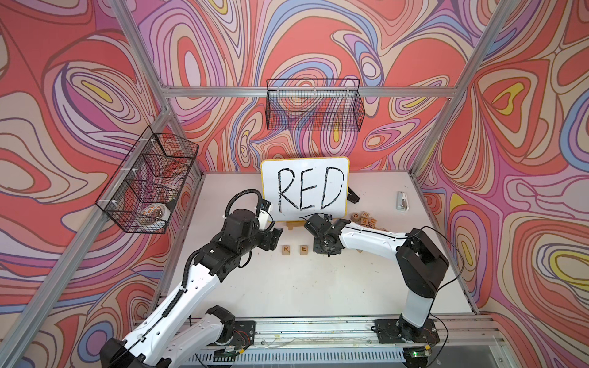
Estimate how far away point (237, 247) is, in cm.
54.5
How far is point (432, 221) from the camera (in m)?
1.084
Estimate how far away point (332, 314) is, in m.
0.789
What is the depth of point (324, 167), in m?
0.878
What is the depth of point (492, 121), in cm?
75.9
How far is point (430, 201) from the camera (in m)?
1.122
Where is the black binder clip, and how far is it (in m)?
(352, 196), 1.096 m
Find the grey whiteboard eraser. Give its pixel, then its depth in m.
(402, 198), 1.086 m
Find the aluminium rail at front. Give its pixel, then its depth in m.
(446, 334), 0.672 m
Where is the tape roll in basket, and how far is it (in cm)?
(154, 210), 74.3 cm
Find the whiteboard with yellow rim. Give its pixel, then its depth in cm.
(294, 189), 91.2 cm
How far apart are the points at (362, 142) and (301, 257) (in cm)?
64.4
